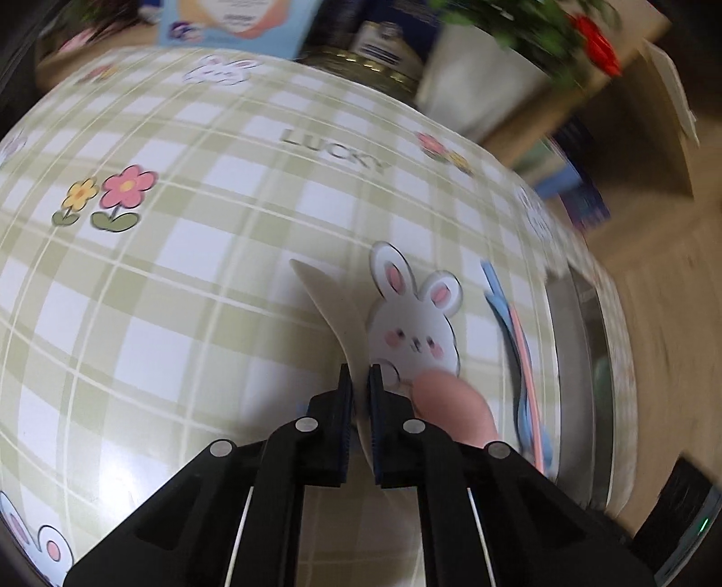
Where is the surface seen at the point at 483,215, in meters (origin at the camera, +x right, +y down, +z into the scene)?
(0.130, -0.088, 0.260)

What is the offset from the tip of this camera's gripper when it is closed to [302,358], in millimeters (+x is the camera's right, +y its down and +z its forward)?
(-27, -6, 1)

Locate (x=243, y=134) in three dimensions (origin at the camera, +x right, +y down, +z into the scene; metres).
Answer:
(-0.088, -0.127, 0.172)

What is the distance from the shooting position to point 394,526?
11.3cm

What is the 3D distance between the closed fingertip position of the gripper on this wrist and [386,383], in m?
0.023

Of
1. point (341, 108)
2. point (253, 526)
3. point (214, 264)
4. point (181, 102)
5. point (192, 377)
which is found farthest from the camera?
point (341, 108)

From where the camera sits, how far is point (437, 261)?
0.199 m

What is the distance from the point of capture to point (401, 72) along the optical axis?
17.10 inches

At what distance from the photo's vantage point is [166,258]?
11.9cm

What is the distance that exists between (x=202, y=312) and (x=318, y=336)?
0.060 metres

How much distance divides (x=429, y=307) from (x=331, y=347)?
0.240 ft

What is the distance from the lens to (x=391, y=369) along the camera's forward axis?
0.150m

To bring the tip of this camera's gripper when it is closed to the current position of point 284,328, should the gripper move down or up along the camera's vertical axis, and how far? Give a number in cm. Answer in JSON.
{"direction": "up", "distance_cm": 2.0}

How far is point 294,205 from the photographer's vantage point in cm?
16.5

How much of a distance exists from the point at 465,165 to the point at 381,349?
0.268 m

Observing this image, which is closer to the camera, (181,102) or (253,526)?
(253,526)

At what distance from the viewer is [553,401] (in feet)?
0.673

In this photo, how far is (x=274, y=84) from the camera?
0.706 ft

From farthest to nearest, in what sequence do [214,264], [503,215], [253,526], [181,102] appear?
[503,215], [181,102], [214,264], [253,526]

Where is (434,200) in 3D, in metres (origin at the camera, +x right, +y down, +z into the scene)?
(0.067, -0.089, 0.229)

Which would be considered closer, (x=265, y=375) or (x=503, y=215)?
(x=265, y=375)

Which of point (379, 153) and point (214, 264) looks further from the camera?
point (379, 153)

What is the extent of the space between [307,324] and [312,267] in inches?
1.33

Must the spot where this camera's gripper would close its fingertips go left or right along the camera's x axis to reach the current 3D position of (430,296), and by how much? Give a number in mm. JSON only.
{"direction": "right", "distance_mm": 48}

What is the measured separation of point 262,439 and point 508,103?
17.62 inches

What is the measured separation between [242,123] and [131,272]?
14.7 cm

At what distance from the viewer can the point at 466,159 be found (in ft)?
0.998
